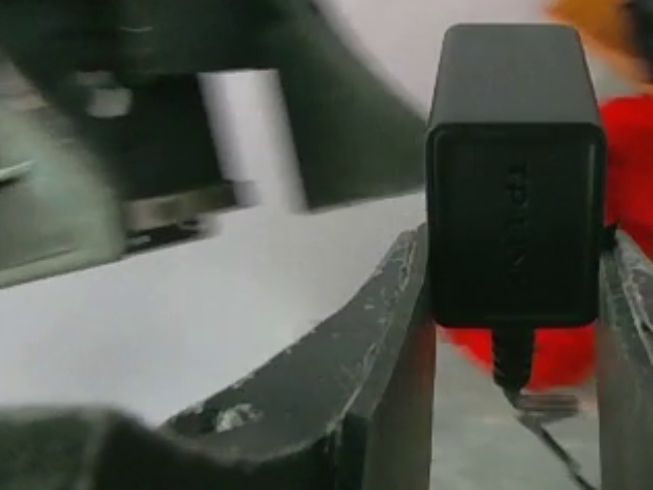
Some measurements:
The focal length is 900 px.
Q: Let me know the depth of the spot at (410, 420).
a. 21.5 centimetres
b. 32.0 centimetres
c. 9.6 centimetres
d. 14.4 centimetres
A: c
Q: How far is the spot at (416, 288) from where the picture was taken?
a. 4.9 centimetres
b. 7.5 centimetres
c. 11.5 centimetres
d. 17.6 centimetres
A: c
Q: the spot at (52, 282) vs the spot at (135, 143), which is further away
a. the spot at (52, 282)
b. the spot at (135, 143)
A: a
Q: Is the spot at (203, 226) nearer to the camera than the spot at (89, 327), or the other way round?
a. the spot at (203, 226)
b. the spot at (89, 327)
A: a
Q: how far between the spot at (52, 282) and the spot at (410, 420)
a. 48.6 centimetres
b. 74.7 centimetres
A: b
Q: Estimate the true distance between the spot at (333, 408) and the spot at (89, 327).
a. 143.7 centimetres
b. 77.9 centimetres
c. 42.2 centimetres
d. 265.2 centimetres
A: b
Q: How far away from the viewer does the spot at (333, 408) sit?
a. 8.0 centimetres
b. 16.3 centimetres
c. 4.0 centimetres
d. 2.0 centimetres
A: a
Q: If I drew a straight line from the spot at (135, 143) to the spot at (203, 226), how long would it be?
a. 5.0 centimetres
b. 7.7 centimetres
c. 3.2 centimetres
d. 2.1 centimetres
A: c
